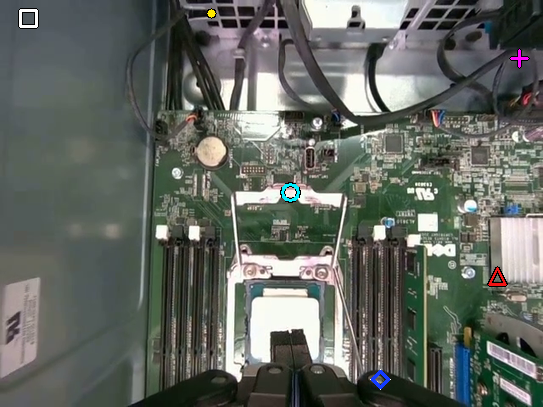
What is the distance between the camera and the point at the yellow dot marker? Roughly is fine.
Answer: 22 cm.
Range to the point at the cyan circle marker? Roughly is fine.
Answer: 22 cm.
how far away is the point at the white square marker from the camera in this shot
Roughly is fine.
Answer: 12 cm.
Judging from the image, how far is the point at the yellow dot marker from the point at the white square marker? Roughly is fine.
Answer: 13 cm.
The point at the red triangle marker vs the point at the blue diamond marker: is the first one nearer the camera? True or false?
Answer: False.
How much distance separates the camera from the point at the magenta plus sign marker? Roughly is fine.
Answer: 24 cm.
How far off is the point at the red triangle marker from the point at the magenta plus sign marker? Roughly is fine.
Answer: 16 cm.
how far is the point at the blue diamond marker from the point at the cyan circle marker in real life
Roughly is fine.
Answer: 14 cm.
